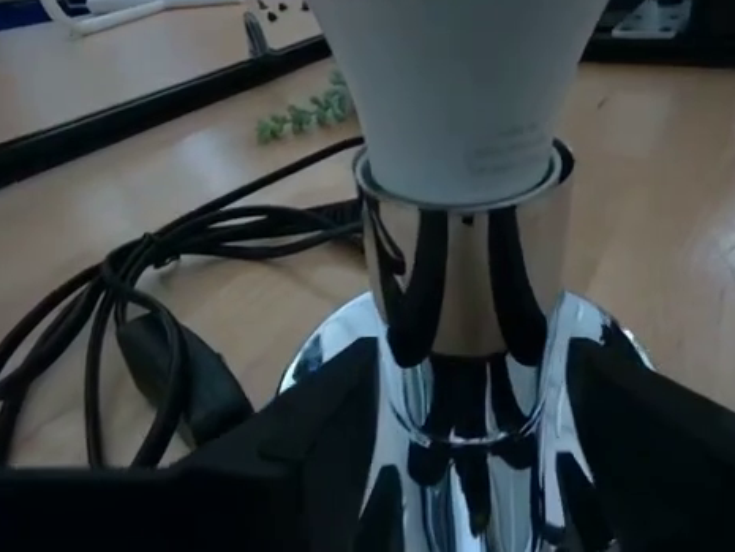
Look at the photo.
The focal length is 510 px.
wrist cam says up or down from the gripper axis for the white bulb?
Up, as the camera sees it.
